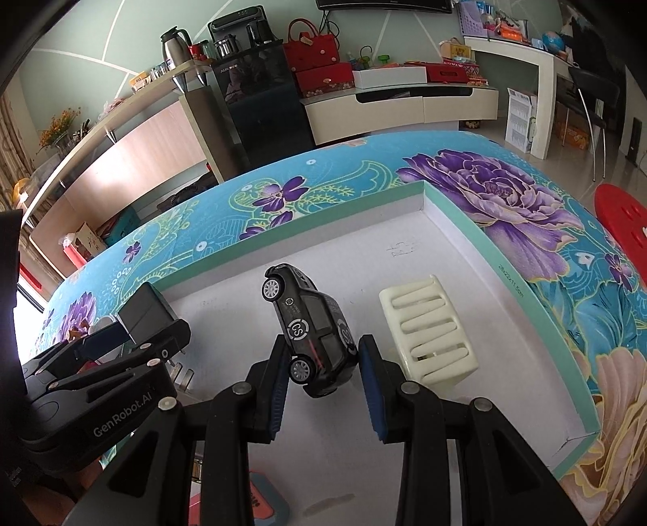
[request] Let me check the distance from the black toy car at pixel 311,323 to the cream slatted holder at pixel 428,331. [cm]
[reply] 5.2 cm
[request] Before I do anything, I need to know how wide the black toy car at pixel 311,323 is. [cm]
[reply] 3.0 cm
[request] In this picture, how far from the camera is the cream slatted holder at pixel 428,331? [cm]
[reply] 9.5 cm
[request] Please tell me how long the black toy car at pixel 311,323 is. [cm]
[reply] 6.7 cm
[request] What's the depth of the adapter at pixel 145,309 in this frame? [cm]
[reply] 14.8 cm
